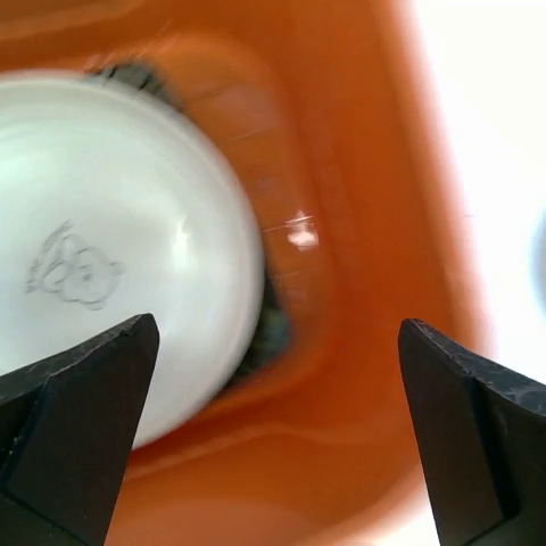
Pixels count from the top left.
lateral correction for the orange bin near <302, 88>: Right 10 mm
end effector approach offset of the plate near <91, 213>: 87 mm
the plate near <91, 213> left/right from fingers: Left 98 mm
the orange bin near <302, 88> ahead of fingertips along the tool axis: 159 mm
